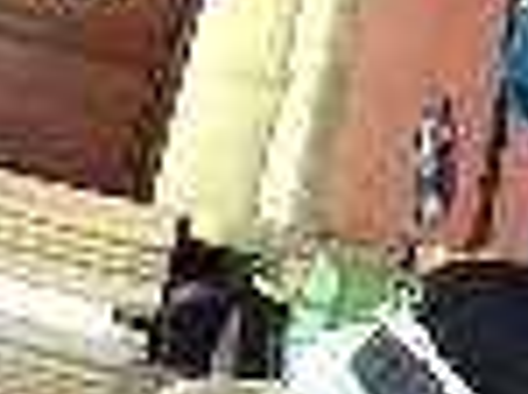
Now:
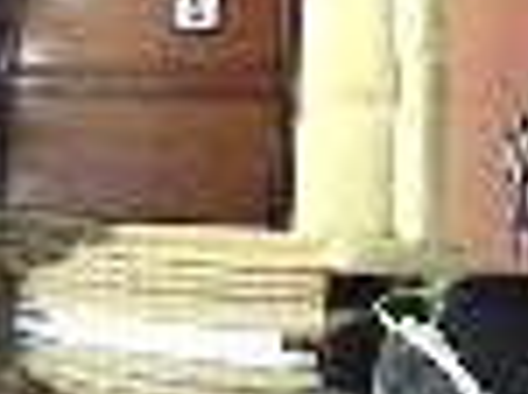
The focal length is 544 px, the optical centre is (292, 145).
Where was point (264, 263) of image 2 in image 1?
[107, 230]
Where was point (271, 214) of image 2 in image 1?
[125, 182]
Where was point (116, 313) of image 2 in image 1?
out of view
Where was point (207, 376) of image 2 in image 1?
[32, 338]
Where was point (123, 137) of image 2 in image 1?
out of view
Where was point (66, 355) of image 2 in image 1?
out of view
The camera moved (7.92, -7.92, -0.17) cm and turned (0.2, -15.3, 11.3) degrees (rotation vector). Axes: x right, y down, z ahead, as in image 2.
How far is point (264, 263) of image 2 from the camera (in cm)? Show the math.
In image 1: (107, 230)
Lens distortion: too large to triangulate
Depth ≈ 370.8 cm
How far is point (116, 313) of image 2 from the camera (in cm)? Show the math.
In image 1: out of view, so can't triangulate
Depth ≈ 374.0 cm
